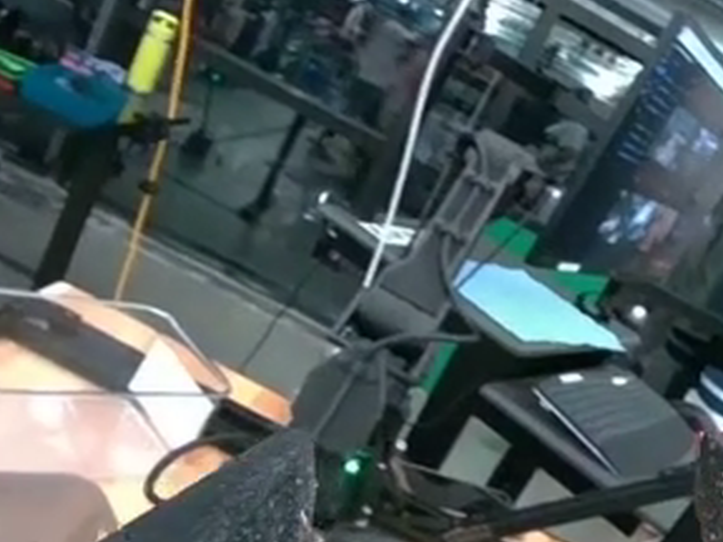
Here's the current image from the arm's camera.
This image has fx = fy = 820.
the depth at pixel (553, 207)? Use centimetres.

106.3 centimetres

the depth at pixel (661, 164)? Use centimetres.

119.5 centimetres

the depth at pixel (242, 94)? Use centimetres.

370.2 centimetres

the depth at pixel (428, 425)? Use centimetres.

124.3 centimetres

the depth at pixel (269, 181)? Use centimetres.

377.9 centimetres

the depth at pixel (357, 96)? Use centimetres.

364.3 centimetres

